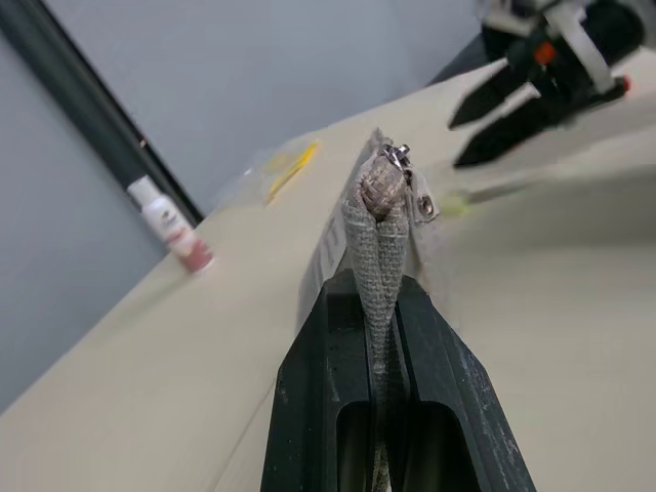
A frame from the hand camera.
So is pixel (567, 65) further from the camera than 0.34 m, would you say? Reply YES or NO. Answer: NO
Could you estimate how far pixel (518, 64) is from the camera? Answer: about 28 cm
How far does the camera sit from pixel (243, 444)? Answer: about 28 cm
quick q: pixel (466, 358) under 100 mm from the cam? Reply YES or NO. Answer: YES
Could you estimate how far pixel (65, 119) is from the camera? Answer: about 87 cm
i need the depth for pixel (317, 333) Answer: about 7 cm
